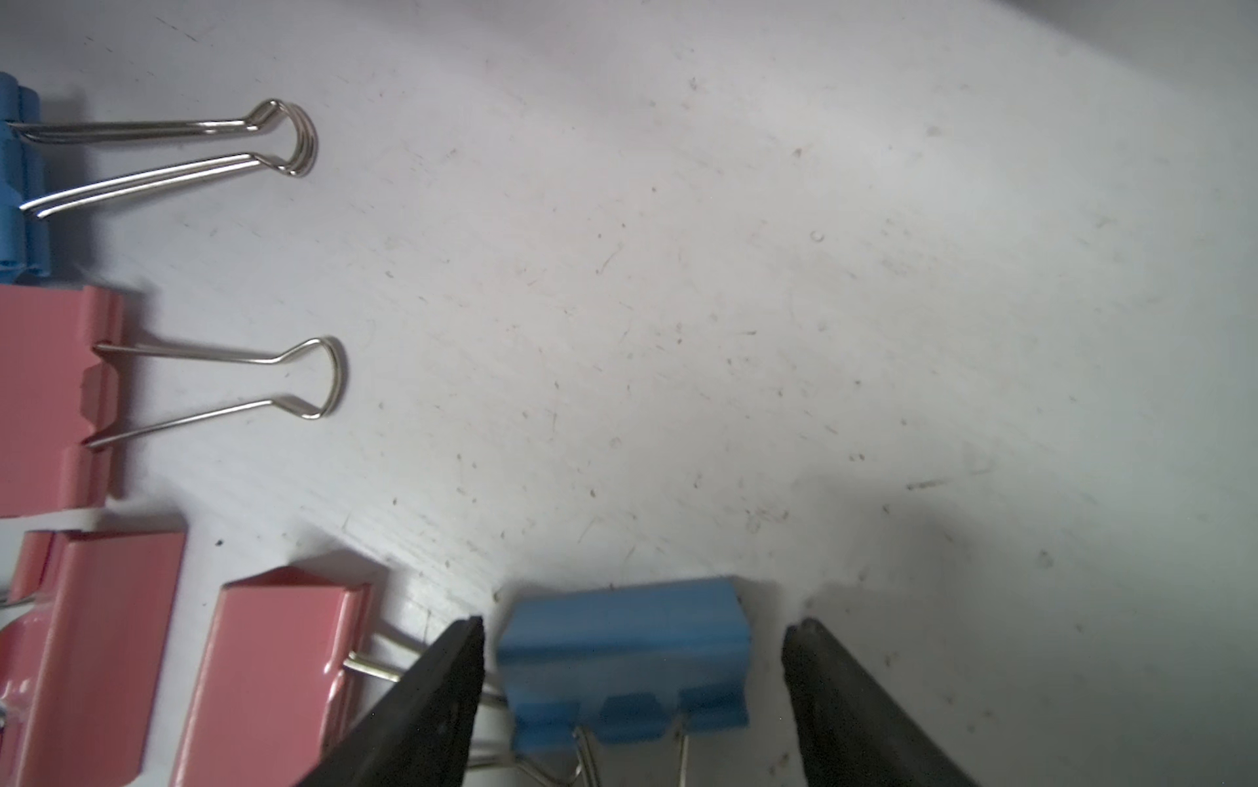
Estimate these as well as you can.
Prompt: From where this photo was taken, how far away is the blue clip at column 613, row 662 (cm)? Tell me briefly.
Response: Roughly 8.9 centimetres.

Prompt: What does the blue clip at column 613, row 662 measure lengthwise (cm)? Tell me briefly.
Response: About 5.1 centimetres.

